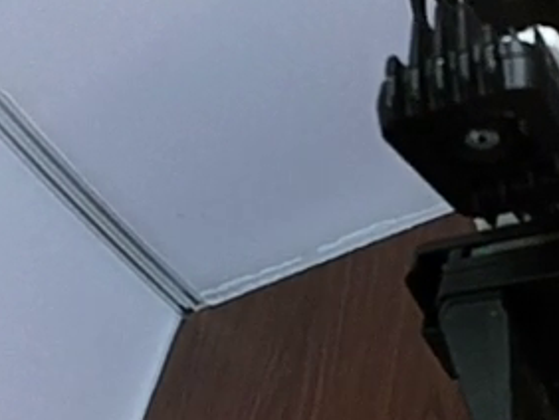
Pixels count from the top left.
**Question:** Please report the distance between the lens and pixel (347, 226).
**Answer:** Approximately 82.4 centimeters.

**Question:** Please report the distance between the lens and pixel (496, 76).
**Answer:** Approximately 11.5 centimeters.

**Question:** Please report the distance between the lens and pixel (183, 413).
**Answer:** Approximately 75.9 centimeters.

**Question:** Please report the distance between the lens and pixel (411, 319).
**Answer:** Approximately 61.8 centimeters.

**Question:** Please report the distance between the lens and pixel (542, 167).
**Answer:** Approximately 13.4 centimeters.

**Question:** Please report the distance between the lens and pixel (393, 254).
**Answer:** Approximately 71.7 centimeters.

